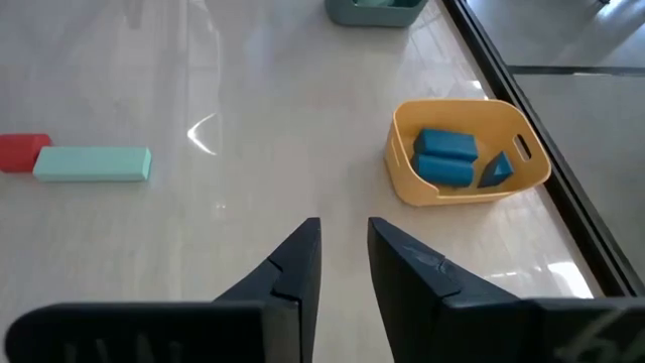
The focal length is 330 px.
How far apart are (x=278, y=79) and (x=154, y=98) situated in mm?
143

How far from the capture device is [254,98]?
0.382m

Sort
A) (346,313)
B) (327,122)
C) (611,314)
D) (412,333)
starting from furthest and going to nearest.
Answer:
(327,122) > (346,313) > (412,333) > (611,314)

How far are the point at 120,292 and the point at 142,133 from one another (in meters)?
0.159

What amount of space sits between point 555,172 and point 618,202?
159.8 cm

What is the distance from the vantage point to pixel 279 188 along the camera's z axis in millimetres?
328

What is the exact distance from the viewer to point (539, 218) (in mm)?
359

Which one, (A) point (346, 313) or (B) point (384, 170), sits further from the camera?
(B) point (384, 170)

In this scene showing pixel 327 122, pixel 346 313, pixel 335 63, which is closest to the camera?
pixel 346 313

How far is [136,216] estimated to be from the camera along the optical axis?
0.957 ft

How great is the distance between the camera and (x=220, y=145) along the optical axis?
1.123ft

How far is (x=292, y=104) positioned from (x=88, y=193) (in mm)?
225

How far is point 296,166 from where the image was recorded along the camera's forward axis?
1.129ft

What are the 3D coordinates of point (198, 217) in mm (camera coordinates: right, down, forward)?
(-112, 34, 300)

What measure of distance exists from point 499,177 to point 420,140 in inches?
3.57

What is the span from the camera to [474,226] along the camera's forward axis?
34.1 centimetres

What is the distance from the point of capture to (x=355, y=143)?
1.217 ft

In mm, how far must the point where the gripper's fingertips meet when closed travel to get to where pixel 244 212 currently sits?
217

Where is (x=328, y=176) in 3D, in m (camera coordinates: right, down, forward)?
(0.008, -0.003, 0.344)

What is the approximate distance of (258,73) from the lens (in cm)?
40.3

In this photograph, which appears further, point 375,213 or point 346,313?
point 375,213

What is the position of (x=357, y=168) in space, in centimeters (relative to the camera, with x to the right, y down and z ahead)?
(4.0, -1.2, 35.5)

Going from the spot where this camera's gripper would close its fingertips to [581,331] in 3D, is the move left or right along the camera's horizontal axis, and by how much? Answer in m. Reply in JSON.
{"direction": "right", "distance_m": 0.018}

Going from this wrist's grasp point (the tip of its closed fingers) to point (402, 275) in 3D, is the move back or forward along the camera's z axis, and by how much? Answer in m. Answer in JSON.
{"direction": "back", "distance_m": 0.035}

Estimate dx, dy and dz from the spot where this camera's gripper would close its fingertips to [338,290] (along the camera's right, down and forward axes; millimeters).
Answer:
(5, 79, 178)

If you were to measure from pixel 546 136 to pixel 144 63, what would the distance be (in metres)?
0.500
